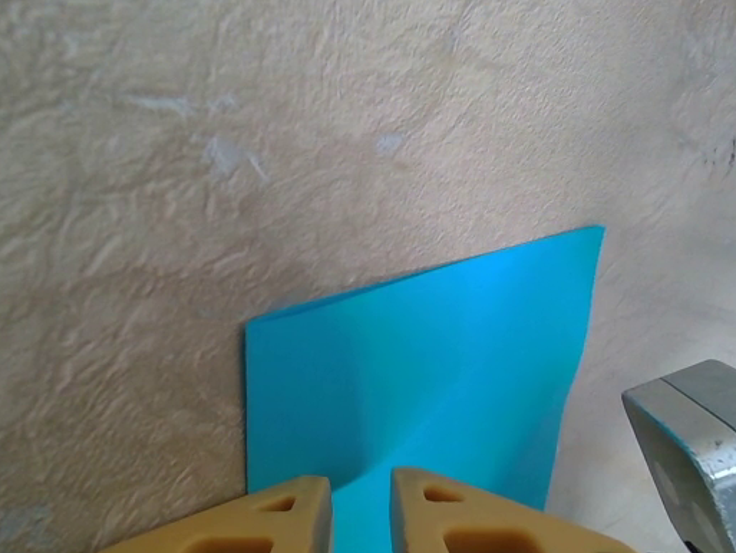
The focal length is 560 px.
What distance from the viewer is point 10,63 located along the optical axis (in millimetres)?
48

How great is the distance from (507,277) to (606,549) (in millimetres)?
58

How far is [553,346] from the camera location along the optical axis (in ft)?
0.45

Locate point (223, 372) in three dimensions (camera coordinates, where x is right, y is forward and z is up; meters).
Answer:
(-0.019, 0.073, -0.013)

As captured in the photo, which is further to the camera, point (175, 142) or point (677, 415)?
point (677, 415)

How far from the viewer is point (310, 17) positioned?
0.223 ft

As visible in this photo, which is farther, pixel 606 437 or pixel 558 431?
pixel 606 437

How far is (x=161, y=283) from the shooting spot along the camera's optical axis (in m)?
0.06

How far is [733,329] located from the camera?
0.26m

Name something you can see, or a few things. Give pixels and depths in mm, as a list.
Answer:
- teal paper [441, 351]: 105 mm

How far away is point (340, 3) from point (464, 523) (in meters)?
0.07

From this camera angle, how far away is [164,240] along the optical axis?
0.06m

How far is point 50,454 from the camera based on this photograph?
2.34 inches

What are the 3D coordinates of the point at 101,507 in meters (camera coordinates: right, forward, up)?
(-0.032, 0.065, -0.028)

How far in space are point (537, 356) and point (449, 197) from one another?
0.06 metres

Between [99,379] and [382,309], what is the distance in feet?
0.14

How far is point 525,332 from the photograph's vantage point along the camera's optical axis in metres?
0.12
